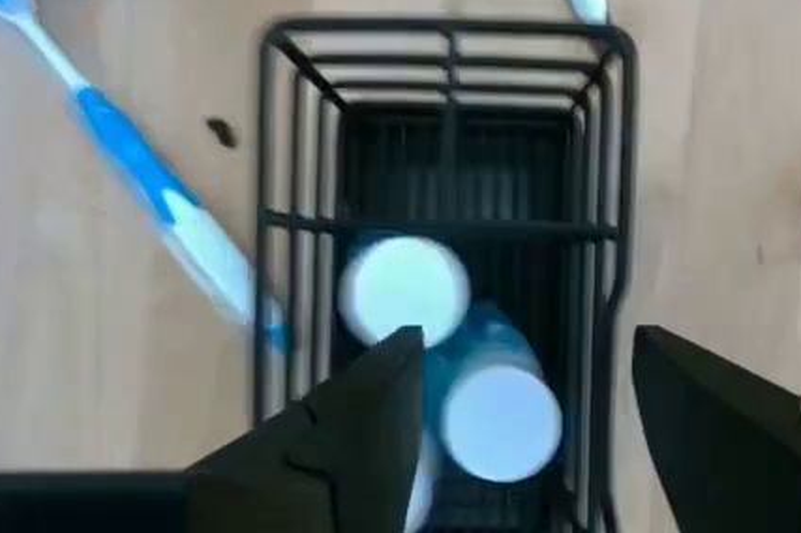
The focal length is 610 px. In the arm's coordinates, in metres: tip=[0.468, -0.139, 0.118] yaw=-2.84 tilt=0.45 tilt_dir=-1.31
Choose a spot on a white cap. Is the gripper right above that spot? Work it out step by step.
White cap: pixel (406, 288)
Going straight down, the gripper lands at: (494, 323)
Gap right in the picture: about -0.023 m
Gap up in the picture: about 0.010 m
Picture right, in the arm's axes = (cos(yaw), sin(yaw)) = (cos(-2.84), sin(-2.84)) = (-0.955, -0.297)
Picture up, in the arm's axes = (-sin(yaw), cos(yaw)) = (0.297, -0.955)
Move = gap right * picture right + gap up * picture up = -0.023 * (-0.955, -0.297) + 0.010 * (0.297, -0.955) = (0.025, -0.003) m
New position = tip + move = (0.468, -0.139) + (0.025, -0.003) = (0.493, -0.142) m
Distance to move = sqrt(0.025^2 + (-0.003)^2) = 0.025 m
Lined up (within 0.02 m)? 0.025 >= 0.02, so no
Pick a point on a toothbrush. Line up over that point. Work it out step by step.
Toothbrush: pixel (207, 252)
Going straight down, the gripper lands at: (494, 323)
Gap right in the picture: about -0.100 m
Gap up in the picture: about 0.024 m
Picture right, in the arm's axes = (cos(yaw), sin(yaw)) = (cos(-2.84), sin(-2.84)) = (-0.955, -0.297)
Picture up, in the arm's axes = (-sin(yaw), cos(yaw)) = (0.297, -0.955)
Move = gap right * picture right + gap up * picture up = -0.100 * (-0.955, -0.297) + 0.024 * (0.297, -0.955) = (0.103, 0.007) m
New position = tip + move = (0.468, -0.139) + (0.103, 0.007) = (0.571, -0.132) m
Distance to move = sqrt(0.103^2 + 0.007^2) = 0.103 m
Already lined up (within 0.02 m)? 0.103 >= 0.02, so no
